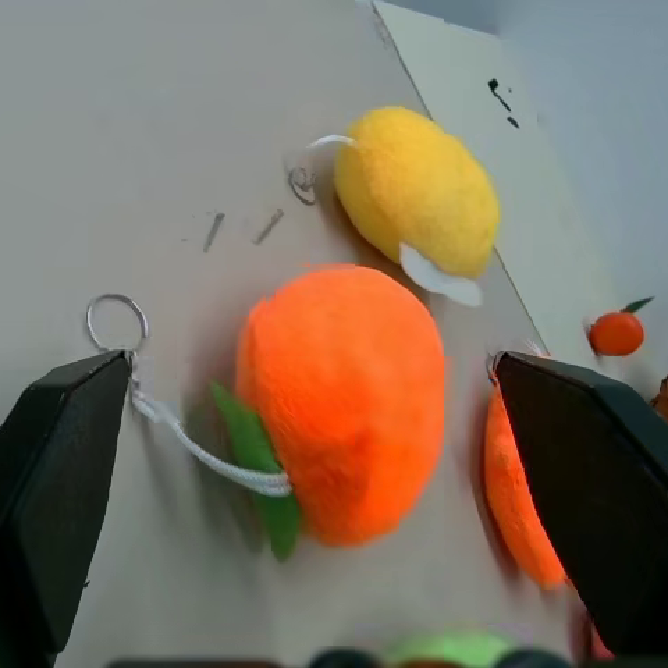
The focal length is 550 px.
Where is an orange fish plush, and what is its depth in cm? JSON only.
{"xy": [341, 362], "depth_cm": 13.8}
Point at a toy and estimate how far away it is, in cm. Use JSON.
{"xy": [415, 194], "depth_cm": 22.2}
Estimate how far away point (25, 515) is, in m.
0.061
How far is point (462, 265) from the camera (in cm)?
24.7
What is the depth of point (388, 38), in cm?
38.0
